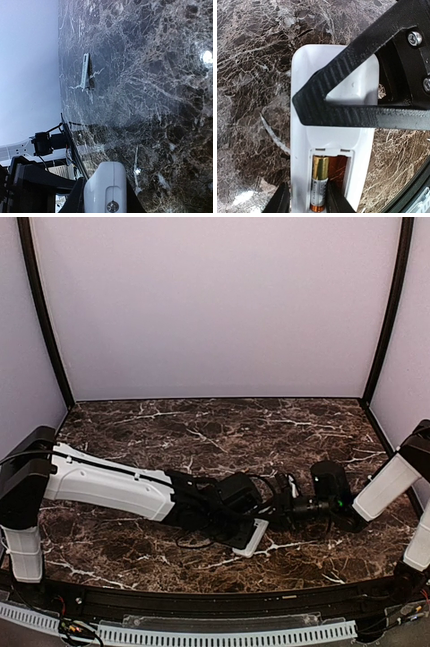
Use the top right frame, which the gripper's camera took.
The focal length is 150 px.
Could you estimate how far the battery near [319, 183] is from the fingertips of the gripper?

Roughly 0.016 m

